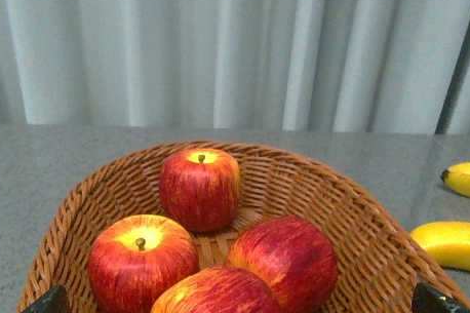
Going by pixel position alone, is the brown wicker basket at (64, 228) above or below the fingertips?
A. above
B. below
A
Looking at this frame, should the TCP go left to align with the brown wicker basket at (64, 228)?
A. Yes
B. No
A
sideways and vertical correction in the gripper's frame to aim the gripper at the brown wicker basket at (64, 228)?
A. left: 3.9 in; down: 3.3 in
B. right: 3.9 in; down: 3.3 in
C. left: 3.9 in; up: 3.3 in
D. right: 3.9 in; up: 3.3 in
A
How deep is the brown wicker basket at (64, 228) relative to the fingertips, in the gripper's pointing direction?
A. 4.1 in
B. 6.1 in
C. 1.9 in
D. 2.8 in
B
